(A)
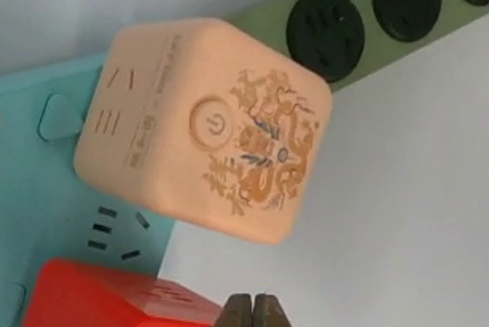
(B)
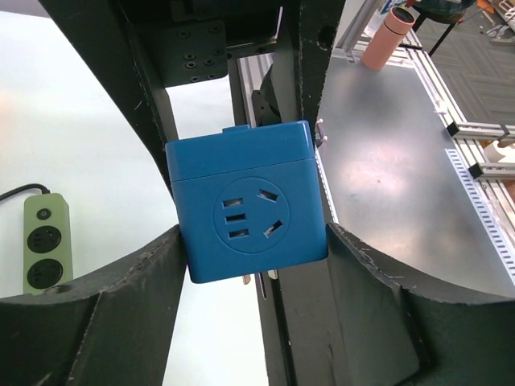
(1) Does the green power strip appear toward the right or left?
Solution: left
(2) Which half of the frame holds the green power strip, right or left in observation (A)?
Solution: right
